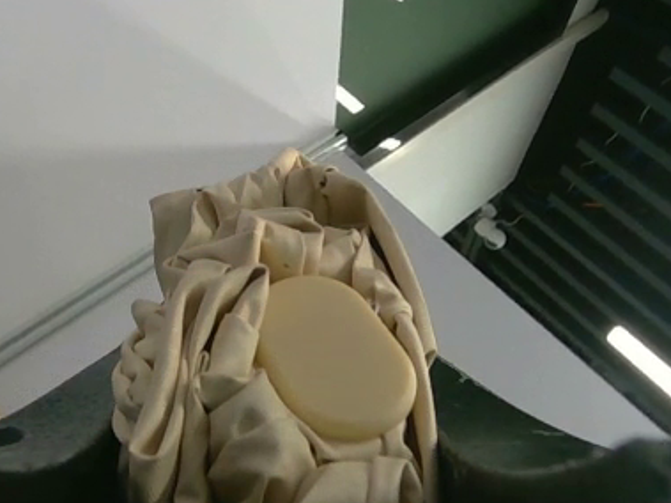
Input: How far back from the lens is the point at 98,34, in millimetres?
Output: 700 mm.
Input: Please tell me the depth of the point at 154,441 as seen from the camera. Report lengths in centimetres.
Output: 7.8 cm.
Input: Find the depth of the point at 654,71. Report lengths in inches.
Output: 76.2 in.
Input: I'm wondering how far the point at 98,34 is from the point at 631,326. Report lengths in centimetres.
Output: 233.9 cm.
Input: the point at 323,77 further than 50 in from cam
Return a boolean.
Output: False
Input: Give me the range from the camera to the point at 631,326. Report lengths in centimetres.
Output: 257.7 cm.
